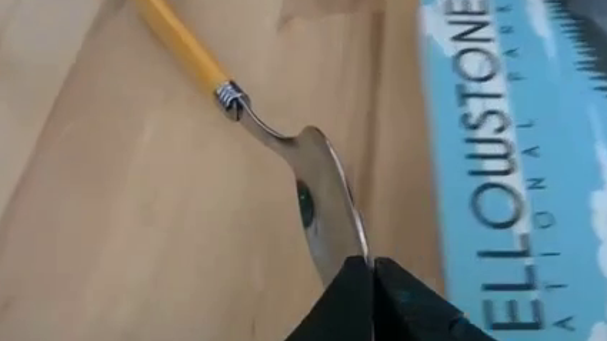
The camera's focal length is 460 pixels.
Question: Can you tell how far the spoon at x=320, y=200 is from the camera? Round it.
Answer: 6 in

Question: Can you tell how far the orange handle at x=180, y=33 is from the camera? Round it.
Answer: 8 in

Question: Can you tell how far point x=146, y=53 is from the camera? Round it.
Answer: 8 in

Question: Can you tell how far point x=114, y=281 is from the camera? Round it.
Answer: 6 in

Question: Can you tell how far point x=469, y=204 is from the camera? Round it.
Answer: 5 in

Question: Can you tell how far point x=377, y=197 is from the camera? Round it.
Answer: 6 in

